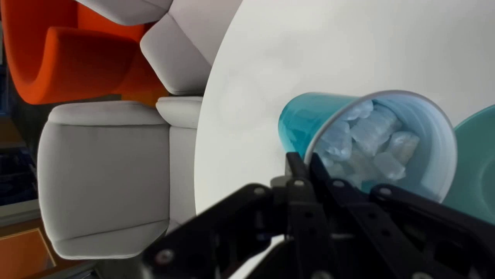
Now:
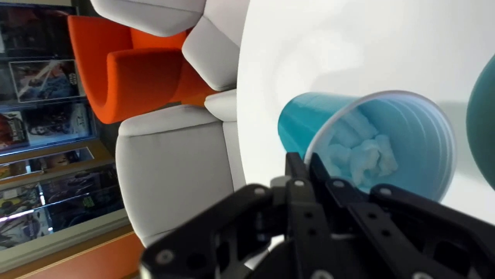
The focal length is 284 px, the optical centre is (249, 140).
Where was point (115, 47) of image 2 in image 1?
[56, 22]
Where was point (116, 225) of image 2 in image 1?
[13, 219]
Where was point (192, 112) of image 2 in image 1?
[140, 110]
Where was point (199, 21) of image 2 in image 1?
[163, 18]
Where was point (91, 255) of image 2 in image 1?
out of view
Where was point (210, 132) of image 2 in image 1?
[155, 135]
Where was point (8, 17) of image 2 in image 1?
out of view
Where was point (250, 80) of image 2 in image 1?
[217, 93]
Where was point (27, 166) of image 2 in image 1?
out of view
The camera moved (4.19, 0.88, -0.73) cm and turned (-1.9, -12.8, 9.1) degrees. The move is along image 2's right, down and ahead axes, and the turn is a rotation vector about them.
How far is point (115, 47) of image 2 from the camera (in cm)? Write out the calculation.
Same point in image 1: (56, 22)
Lens distortion: small
With the camera's turn undone = (56, 22) rotated by (1.9, 12.8, -9.1) degrees = (121, 50)
Shift in x = 121 - 115 = 6 px, too small to triangulate
Depth: about 166.7 cm
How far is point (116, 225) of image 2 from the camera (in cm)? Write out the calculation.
Same point in image 1: (13, 219)
Lens distortion: small
With the camera's turn undone = (13, 219) rotated by (1.9, 12.8, -9.1) degrees = (118, 226)
Shift in x = 118 - 116 = 2 px, too small to triangulate
Depth: about 275.7 cm
